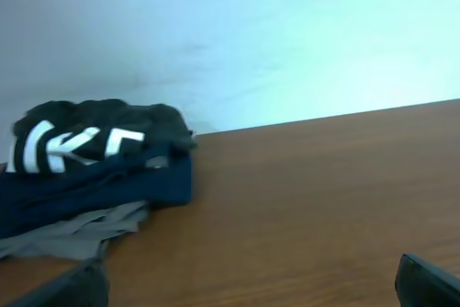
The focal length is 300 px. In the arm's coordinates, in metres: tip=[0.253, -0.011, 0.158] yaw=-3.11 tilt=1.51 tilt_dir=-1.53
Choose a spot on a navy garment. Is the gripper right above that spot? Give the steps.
Navy garment: at (28, 201)
Spot straight below the gripper: below the picture
Offset right in the picture ≈ -0.275 m
Offset up in the picture ≈ 0.212 m
Picture right, in the arm's axes = (cos(yaw), sin(yaw)) = (cos(-3.11), sin(-3.11)) = (-1.000, -0.032)
Picture up, in the arm's axes = (-sin(yaw), cos(yaw)) = (0.032, -1.000)
Move = offset right × picture right + offset up × picture up = -0.275 × (-1.000, -0.032) + 0.212 × (0.032, -1.000) = (0.282, -0.203) m
Target = tip + move = (0.253, -0.011) + (0.282, -0.203) = (0.535, -0.214) m
Distance to move = √(0.282² + (-0.203)²) = 0.347 m
Lined up (within 0.02 m)? 0.347 ≥ 0.02, so no
